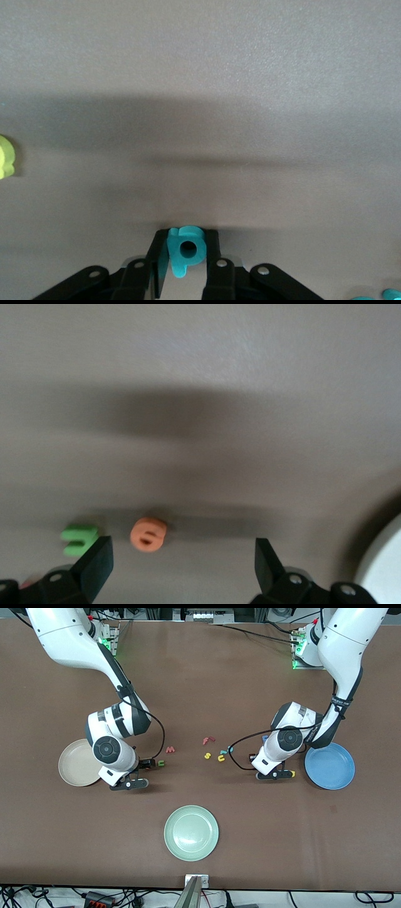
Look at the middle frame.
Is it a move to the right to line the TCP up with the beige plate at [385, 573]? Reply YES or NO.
YES
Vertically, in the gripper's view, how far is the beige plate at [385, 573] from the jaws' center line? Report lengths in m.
0.038m down
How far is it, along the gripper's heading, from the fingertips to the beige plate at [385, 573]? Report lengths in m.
0.021m
